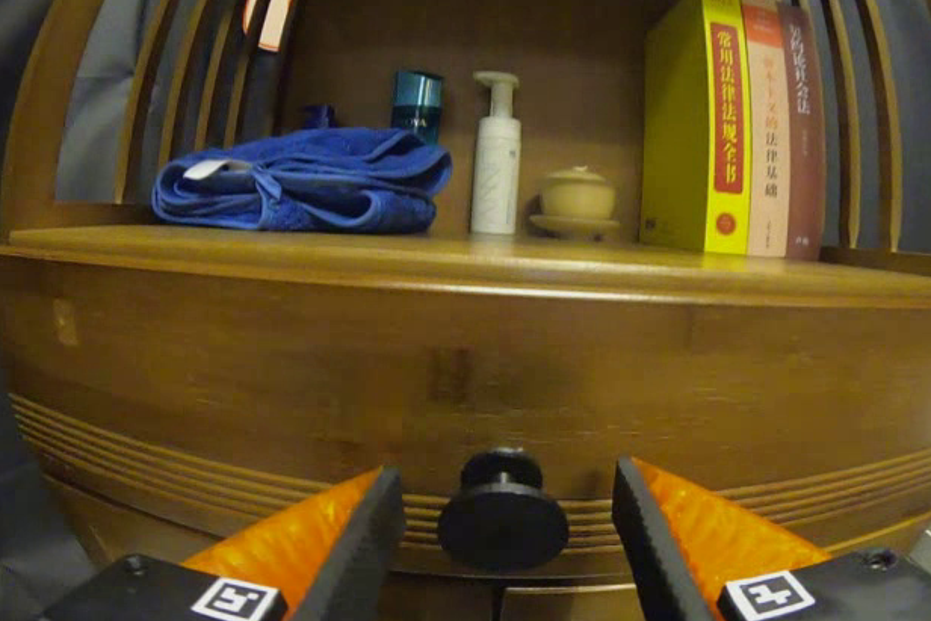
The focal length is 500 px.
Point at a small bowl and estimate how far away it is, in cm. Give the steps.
Pixel: (576, 194)
Edge pixels: (541, 193), (615, 193)
Apparent size = 615 - 541 = 74 px
Real size ~ 7.5 cm
Distance = focal length * real size / apparent size = 500 * 7.5 / 74 = 50.7 cm
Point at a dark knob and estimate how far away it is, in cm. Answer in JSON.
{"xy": [502, 522], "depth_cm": 13.1}
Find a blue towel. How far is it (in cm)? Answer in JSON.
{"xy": [321, 179], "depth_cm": 27.4}
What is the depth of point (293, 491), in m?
0.168
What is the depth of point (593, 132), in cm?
57.1
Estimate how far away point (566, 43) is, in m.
0.560
